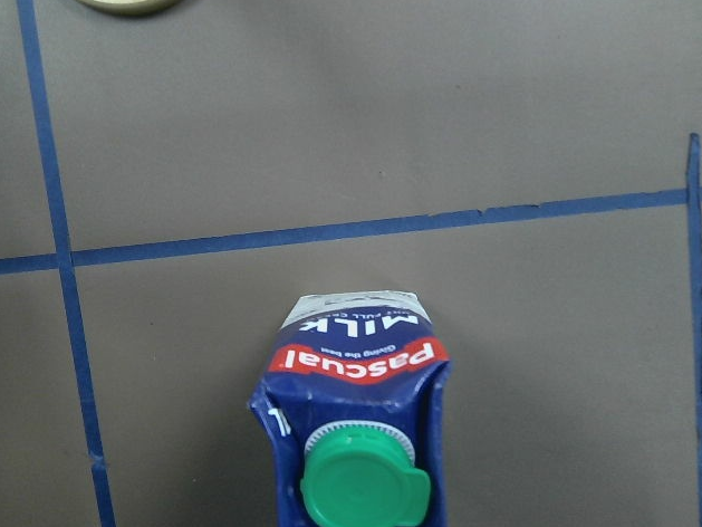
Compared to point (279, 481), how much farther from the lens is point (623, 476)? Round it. 19 centimeters
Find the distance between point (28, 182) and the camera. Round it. 33 centimeters
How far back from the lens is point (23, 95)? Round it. 32 centimeters
